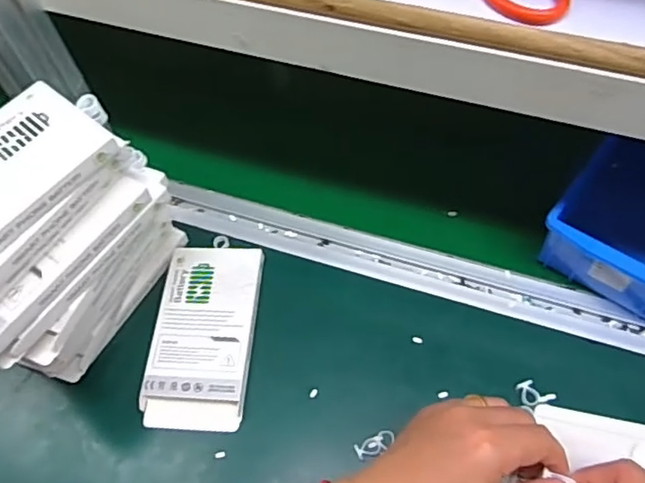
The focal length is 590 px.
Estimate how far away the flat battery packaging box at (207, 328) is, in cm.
47.7
